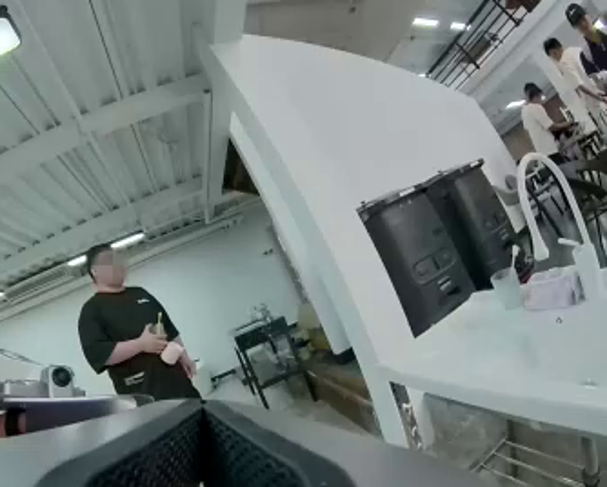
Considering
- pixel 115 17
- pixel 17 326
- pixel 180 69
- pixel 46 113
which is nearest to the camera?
pixel 115 17

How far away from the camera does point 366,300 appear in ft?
4.404

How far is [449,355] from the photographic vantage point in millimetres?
667

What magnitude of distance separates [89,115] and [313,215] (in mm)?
1751

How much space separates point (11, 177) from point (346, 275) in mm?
2360

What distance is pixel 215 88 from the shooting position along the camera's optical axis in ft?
5.973

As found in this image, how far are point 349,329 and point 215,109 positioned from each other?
76.85 inches

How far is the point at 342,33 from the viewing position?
5875 mm

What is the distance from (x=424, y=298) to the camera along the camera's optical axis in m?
1.655

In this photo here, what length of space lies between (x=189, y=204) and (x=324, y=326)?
9.168ft

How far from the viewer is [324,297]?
7.291 ft

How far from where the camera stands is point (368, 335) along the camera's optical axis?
4.296 feet

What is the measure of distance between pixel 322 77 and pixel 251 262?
2989 mm

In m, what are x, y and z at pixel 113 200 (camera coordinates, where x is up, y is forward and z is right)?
(0.569, 2.720, -2.220)

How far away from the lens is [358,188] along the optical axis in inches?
93.50

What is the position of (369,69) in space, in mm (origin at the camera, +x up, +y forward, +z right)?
(2024, 3138, 890)

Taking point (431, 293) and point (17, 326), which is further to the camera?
point (17, 326)

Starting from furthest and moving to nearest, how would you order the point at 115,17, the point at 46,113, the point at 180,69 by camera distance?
1. the point at 180,69
2. the point at 46,113
3. the point at 115,17

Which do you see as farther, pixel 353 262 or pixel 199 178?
pixel 199 178

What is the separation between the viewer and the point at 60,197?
2038 mm

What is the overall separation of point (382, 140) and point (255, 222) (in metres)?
2.732

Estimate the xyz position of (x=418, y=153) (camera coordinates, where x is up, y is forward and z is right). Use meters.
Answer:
(0.893, 2.834, 1.192)

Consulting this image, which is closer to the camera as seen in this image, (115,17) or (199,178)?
(115,17)
